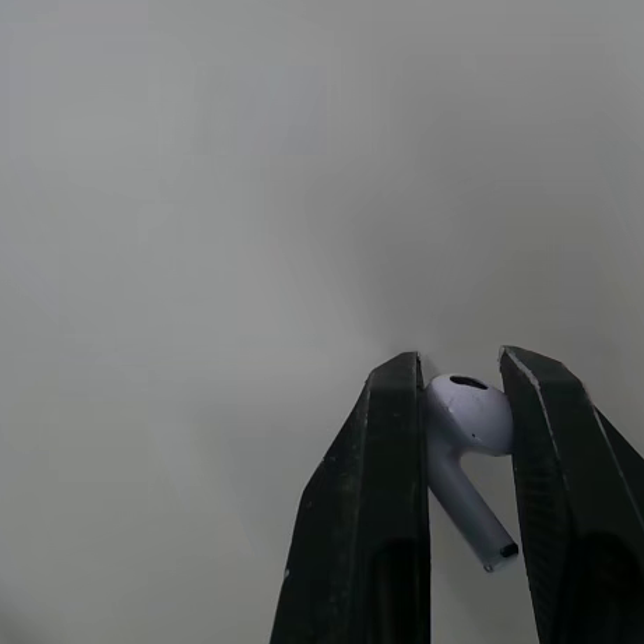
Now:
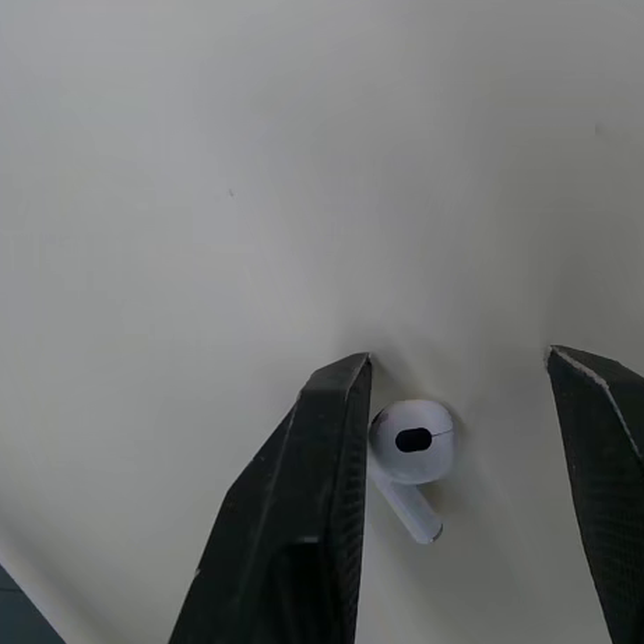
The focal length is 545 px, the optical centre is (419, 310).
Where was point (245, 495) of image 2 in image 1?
on the gripper
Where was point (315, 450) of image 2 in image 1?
on the gripper
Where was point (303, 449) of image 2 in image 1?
on the gripper
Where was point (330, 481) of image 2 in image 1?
on the gripper
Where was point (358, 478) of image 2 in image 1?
on the gripper
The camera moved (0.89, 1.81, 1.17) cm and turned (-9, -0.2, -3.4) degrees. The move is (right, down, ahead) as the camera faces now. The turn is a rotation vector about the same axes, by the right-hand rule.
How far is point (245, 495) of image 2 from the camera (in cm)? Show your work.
In image 1: it moves with the camera, so can't triangulate
Depth by eye: about 6.5 cm
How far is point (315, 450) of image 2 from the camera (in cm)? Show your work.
In image 1: it moves with the camera, so can't triangulate
Depth by eye: about 6.8 cm
